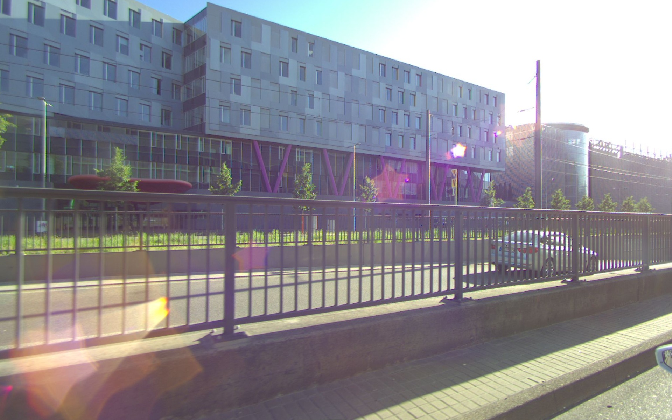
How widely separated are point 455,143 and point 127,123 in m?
54.8

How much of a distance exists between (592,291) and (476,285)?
4.24 meters

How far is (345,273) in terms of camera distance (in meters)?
10.0

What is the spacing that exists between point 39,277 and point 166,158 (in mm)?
37998

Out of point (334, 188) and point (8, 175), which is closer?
point (8, 175)

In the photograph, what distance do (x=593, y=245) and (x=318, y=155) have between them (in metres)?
49.0

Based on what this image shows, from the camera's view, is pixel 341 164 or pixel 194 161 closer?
pixel 194 161

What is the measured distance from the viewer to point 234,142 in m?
46.5

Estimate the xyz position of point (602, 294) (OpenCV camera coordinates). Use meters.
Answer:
(3.92, 1.17, 5.12)

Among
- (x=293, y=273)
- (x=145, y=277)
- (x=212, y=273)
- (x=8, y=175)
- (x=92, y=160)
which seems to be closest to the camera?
(x=145, y=277)

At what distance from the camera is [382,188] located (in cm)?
6587

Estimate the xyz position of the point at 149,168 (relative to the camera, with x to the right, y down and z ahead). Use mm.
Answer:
(-22759, -5076, 41499)

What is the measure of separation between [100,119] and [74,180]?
9.02 meters

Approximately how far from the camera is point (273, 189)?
4840 centimetres

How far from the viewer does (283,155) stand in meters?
49.3

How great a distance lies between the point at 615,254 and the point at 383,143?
176ft

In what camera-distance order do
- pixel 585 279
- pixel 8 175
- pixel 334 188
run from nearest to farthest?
pixel 585 279 < pixel 8 175 < pixel 334 188

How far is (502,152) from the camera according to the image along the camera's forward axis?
7447cm

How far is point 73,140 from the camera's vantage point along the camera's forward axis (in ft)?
124

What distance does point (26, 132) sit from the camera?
35.9m

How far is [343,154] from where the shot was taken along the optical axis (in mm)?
55333

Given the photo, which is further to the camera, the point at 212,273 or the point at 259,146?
the point at 259,146

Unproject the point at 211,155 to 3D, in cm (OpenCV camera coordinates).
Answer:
(-1652, -713, 4488)
